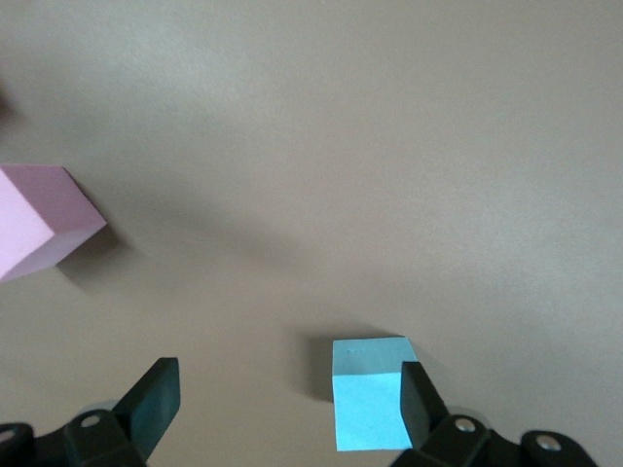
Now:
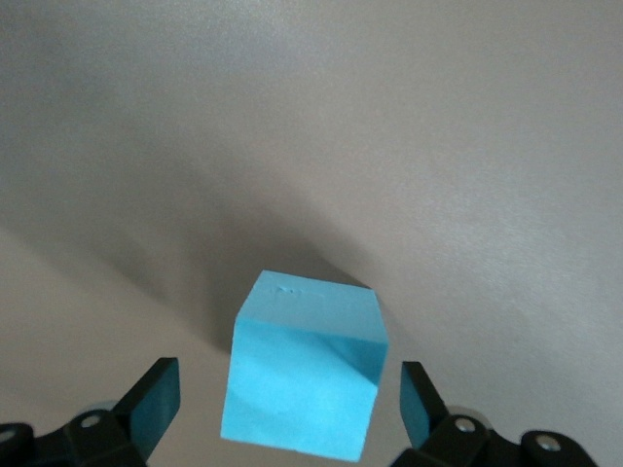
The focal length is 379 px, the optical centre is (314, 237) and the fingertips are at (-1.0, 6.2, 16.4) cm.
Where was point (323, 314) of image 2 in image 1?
[379, 361]
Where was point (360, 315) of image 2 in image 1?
[402, 356]
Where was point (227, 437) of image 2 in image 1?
[341, 449]
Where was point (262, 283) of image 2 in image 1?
[336, 350]
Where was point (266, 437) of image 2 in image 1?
[364, 444]
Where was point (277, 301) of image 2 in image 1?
[350, 359]
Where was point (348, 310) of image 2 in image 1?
[393, 354]
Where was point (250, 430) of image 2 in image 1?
[354, 442]
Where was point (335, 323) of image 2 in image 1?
[388, 366]
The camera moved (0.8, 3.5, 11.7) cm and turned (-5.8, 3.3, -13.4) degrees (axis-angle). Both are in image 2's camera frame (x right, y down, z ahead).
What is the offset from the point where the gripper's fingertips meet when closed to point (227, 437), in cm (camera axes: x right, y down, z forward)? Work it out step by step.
Match in image 1: (341, 449)
Lens distortion: small
Corrected for the turn = (341, 449) rotated by (5.8, -3.3, 13.4) degrees = (275, 400)
Parallax in x = 275 - 227 = 48 px
Pixels from centre = 275 - 314 = -39 px
Depth = (focal length * move right - pixels from centre * move ahead) / parallax = (379 * 0.8 - (-39) * 11.7) / 48 = (303.2 - (-456.3)) / 48 = 759.5 / 48 = 15.8 cm
Right of the camera = (x - centre x) * depth / focal length = (227 - 314) * 15.8 / 379 = -3.6 cm
Down from the camera = (y - centre y) * depth / focal length = (437 - 237) * 15.8 / 379 = 8.3 cm
From the fingertips = (right, down, depth) - fingertips = (-3.6, 8.3, 15.8) - (-1.0, 6.2, 16.4) = (-2.6, 2.1, -0.6) cm
Between the fingers? no
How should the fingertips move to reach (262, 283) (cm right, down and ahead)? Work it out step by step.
Match in image 1: (336, 350)
Lens distortion: small
Corrected for the turn = (336, 350) rotated by (5.8, -3.3, 13.4) degrees = (292, 309)
Parallax in x = 292 - 262 = 30 px
Pixels from centre = 292 - 314 = -22 px
Depth = (focal length * move right - pixels from centre * move ahead) / parallax = (379 * 0.8 - (-22) * 11.7) / 30 = (303.2 - (-257.4)) / 30 = 560.6 / 30 = 18.7 cm
Right of the camera = (x - centre x) * depth / focal length = (262 - 314) * 18.7 / 379 = -2.6 cm
Down from the camera = (y - centre y) * depth / focal length = (283 - 237) * 18.7 / 379 = 2.3 cm
From the fingertips = (right, down, depth) - fingertips = (-2.6, 2.3, 18.7) - (-1.0, 6.2, 16.4) = (-1.6, -3.9, 2.3) cm
Between the fingers? no
